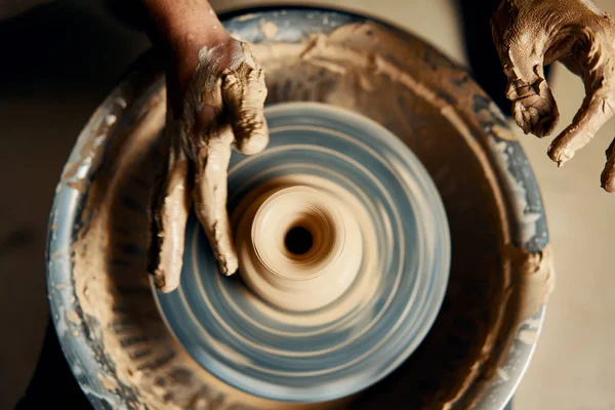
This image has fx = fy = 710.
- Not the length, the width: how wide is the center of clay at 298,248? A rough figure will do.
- Around 11 cm across.
